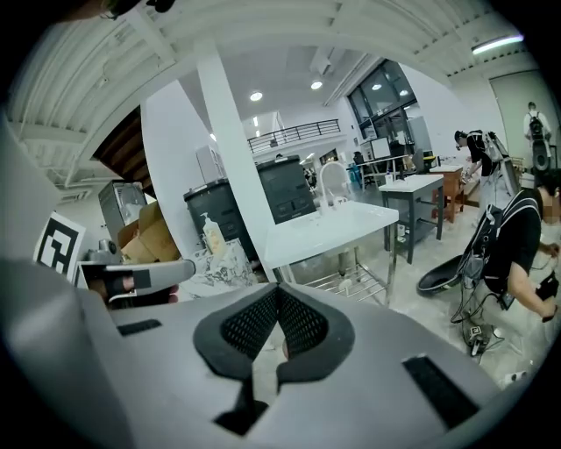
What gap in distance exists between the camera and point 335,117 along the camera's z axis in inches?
223.84

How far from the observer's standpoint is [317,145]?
19.887 feet

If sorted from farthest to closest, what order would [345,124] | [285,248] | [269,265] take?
[345,124] → [285,248] → [269,265]

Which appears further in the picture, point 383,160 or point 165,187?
point 383,160

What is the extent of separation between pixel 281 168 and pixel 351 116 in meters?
6.88

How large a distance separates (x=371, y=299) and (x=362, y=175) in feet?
10.72

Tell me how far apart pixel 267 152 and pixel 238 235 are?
5.78 metres

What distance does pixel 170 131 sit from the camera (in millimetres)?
1265

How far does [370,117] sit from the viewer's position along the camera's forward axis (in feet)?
13.81

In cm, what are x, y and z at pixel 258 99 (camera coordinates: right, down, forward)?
(-94.8, -502.7, 432.7)

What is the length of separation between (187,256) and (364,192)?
3.94 m

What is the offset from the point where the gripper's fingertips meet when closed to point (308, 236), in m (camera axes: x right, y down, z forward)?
(0.149, 0.033, 0.570)

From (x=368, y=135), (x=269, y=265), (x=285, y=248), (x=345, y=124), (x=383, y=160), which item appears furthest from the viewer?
(x=345, y=124)

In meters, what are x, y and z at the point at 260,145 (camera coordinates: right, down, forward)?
(-1.005, -3.744, 6.045)

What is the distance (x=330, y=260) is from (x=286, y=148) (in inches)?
239.14

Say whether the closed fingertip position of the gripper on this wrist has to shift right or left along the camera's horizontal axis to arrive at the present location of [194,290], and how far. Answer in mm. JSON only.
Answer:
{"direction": "left", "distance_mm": 444}

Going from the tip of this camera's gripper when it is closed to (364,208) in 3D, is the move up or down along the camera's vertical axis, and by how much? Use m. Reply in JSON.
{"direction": "up", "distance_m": 0.129}

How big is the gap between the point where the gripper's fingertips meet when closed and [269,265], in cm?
45.8

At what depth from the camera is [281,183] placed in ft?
4.13

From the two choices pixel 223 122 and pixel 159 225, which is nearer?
pixel 223 122

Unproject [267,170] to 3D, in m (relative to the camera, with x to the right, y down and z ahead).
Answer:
(-0.124, -0.469, 1.203)

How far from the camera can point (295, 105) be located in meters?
5.40

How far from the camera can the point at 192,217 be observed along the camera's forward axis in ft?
3.97

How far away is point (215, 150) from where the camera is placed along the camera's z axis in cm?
229.6

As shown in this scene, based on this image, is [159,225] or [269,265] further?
[159,225]

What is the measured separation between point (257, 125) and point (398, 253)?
23.583 feet

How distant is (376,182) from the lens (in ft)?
9.96
